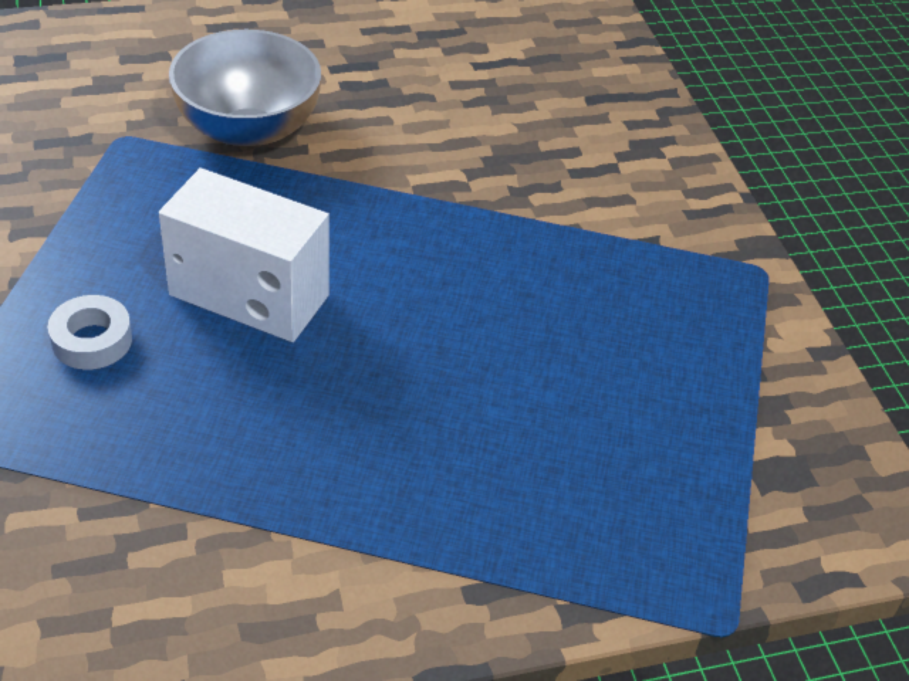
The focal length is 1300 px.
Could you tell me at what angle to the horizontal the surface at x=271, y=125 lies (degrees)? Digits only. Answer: 82
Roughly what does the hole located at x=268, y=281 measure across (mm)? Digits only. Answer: 20
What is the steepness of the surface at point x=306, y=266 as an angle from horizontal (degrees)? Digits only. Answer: 90
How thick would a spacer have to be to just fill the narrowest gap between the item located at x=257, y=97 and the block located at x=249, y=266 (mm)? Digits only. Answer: 100
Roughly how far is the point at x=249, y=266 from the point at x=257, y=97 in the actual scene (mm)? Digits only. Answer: 288
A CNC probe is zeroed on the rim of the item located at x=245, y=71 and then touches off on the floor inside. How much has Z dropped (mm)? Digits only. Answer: 57
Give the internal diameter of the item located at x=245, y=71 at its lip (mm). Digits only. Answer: 123
